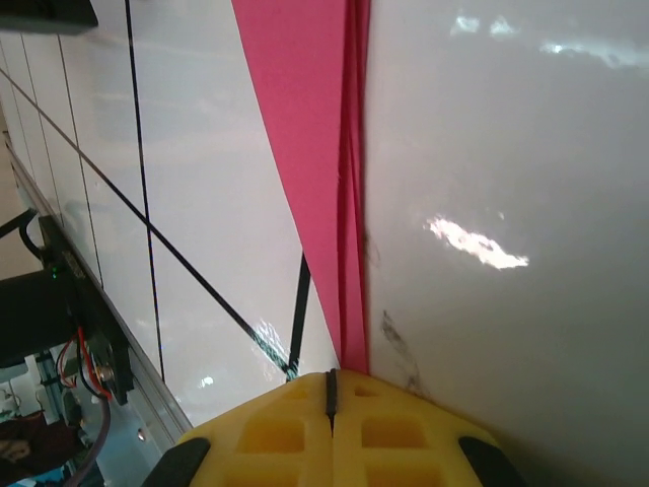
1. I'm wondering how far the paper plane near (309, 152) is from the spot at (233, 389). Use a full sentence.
A straight line from the spot at (233, 389) to the paper plane near (309, 152) would be 10.2 cm long.
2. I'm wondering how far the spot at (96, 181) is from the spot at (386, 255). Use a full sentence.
A straight line from the spot at (386, 255) to the spot at (96, 181) would be 20.1 cm long.
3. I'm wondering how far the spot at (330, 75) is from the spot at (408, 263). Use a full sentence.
A straight line from the spot at (408, 263) to the spot at (330, 75) would be 3.5 cm long.
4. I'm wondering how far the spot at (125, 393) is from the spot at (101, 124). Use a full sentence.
A straight line from the spot at (101, 124) to the spot at (125, 393) would be 19.7 cm long.
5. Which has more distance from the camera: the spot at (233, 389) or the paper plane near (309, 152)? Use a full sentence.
For the paper plane near (309, 152) versus the spot at (233, 389), the deeper object is the spot at (233, 389).
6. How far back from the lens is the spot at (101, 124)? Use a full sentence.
From the lens, the spot at (101, 124) is about 18.4 cm away.
